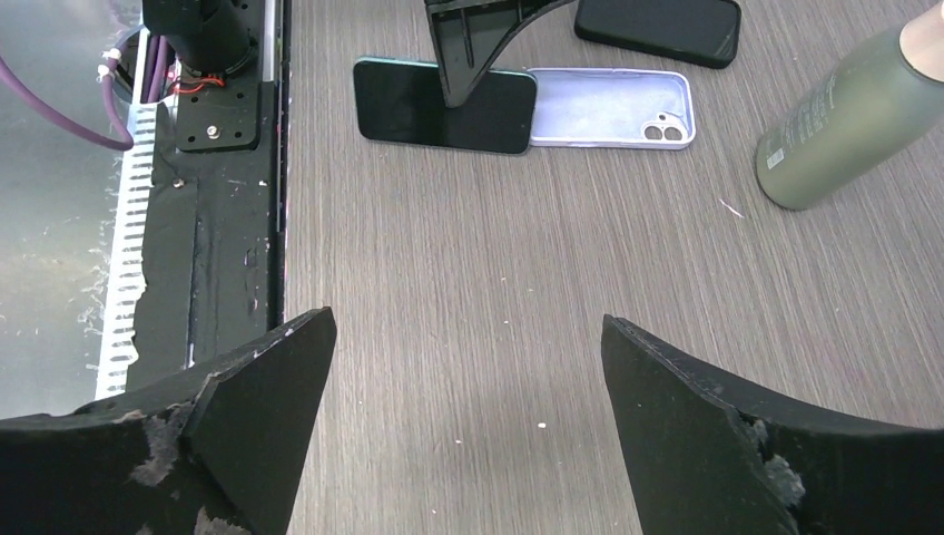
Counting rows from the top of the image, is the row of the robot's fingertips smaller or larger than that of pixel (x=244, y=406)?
The row number is smaller for the robot's fingertips.

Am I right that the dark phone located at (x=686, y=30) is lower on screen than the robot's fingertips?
No.

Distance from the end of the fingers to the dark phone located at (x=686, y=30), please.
About 42.9 cm from the dark phone located at (x=686, y=30).

